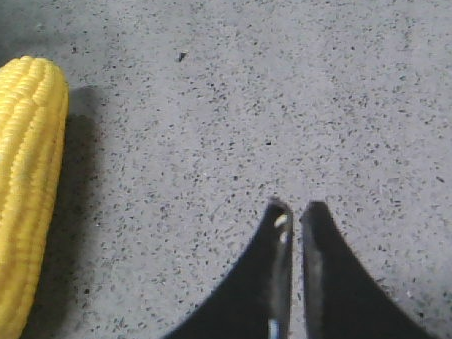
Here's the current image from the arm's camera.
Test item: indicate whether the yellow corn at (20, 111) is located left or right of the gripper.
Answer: The yellow corn at (20, 111)? left.
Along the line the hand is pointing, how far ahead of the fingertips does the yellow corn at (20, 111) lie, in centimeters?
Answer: Still 13.1 centimeters.
